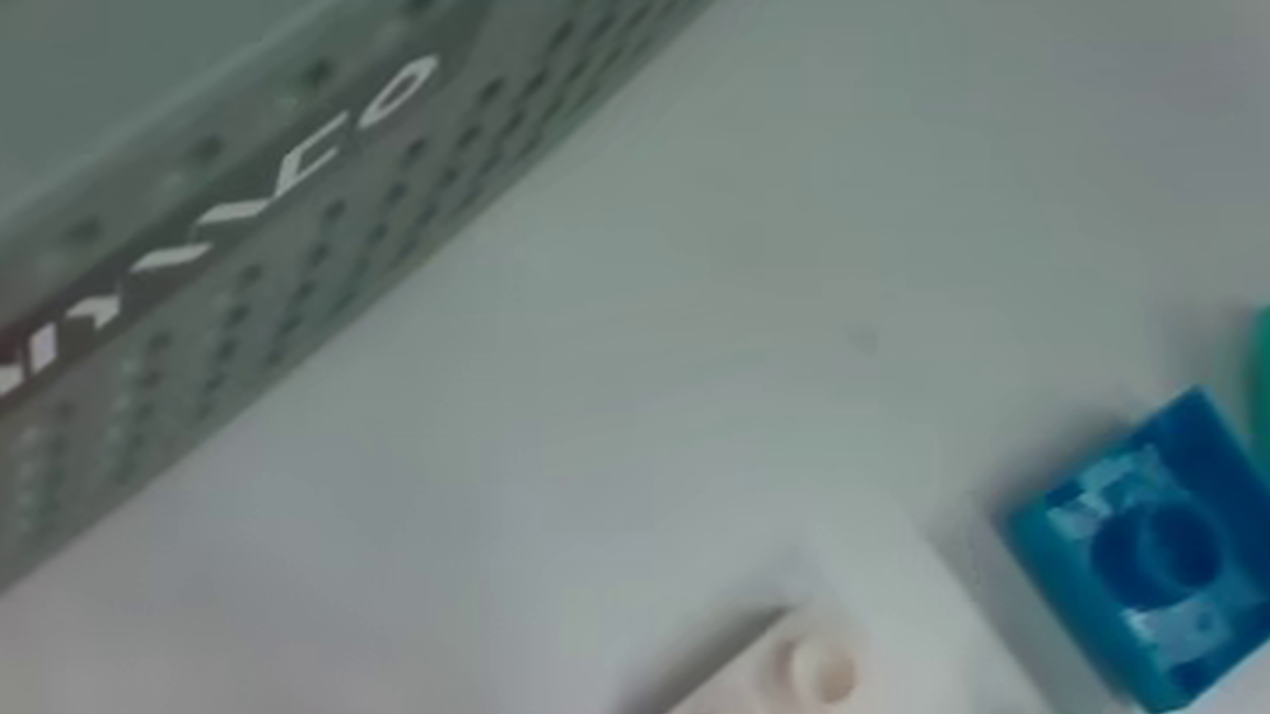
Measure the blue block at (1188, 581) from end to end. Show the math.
True span ≈ 3.0 cm
Endpoints: (1100, 460), (1245, 658)
Span in the image = √((1245 − 1100)² + (658 − 460)²) = 245 px
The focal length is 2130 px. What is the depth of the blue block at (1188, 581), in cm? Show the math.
Distance = focal length × true span ÷ span in the image = 2130 × 3.0 ÷ 245 = 26.1 cm
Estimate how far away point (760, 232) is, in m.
0.29
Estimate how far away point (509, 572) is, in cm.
26.5
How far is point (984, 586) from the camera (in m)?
0.28
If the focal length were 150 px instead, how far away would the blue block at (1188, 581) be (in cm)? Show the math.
Distance = focal length × true span ÷ span in the image = 150 × 3.0 ÷ 245 = 1.8 cm
